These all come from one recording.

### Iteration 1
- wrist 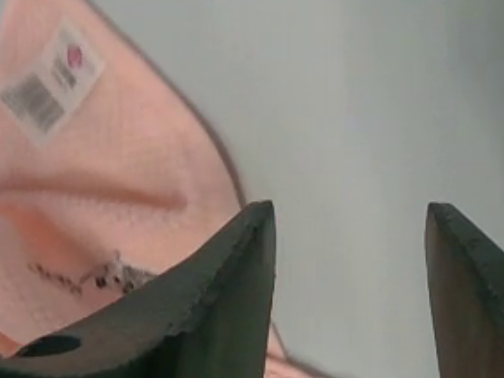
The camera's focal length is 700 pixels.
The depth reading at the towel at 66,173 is 34 cm.
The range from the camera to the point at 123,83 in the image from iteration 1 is 30 cm.
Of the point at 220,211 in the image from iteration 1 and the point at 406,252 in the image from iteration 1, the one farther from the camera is the point at 220,211 in the image from iteration 1.

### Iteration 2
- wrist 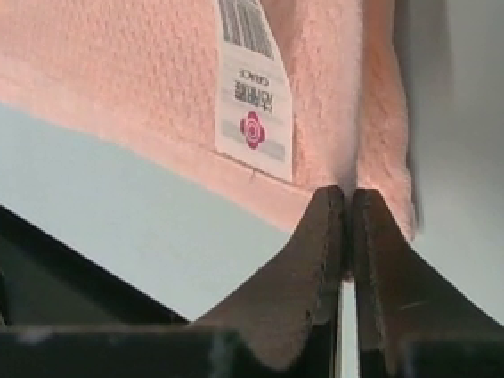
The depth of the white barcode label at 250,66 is 21 cm.
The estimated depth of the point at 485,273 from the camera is 19 cm.
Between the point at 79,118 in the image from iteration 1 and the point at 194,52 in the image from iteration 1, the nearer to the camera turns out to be the point at 194,52 in the image from iteration 1.

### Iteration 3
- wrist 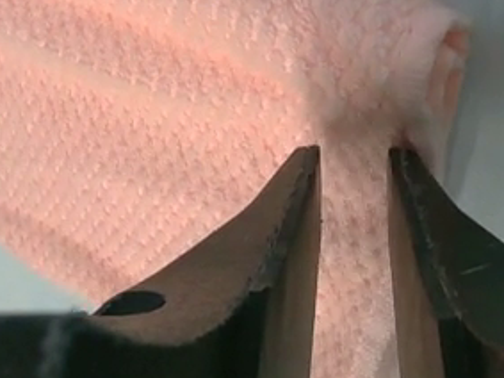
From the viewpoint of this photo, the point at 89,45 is 19 cm away.
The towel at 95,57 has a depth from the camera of 20 cm.
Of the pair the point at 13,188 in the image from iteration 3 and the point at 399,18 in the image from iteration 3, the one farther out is the point at 13,188 in the image from iteration 3.
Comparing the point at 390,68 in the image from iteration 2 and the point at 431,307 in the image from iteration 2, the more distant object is the point at 390,68 in the image from iteration 2.
